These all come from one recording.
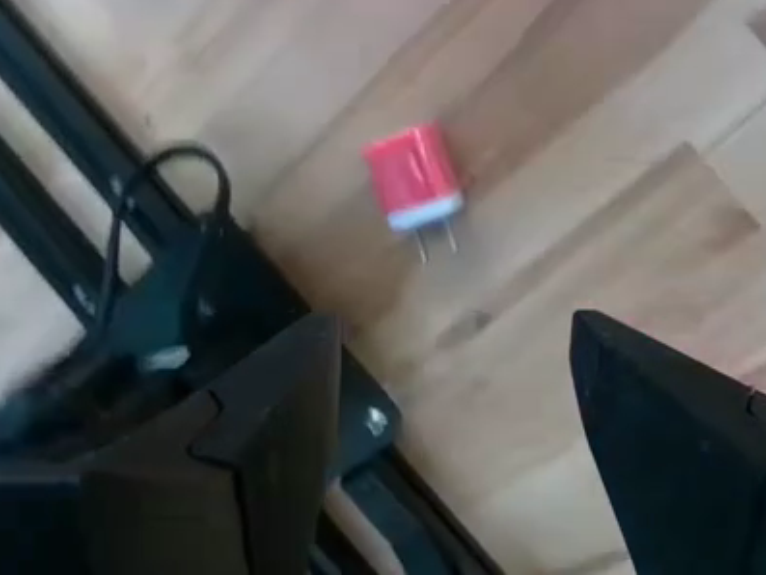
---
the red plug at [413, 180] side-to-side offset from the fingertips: Left by 0.2 cm.
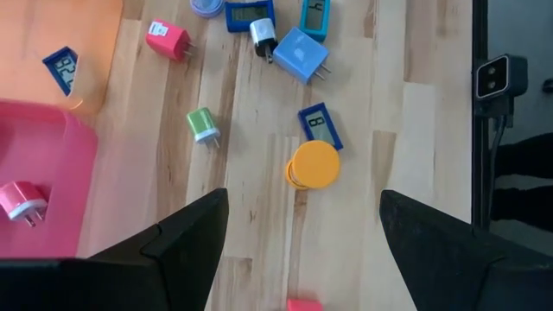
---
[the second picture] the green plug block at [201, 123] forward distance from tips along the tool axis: 22.0 cm.
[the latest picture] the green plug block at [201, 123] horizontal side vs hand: Left.
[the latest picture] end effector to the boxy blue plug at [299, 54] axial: 26.7 cm.
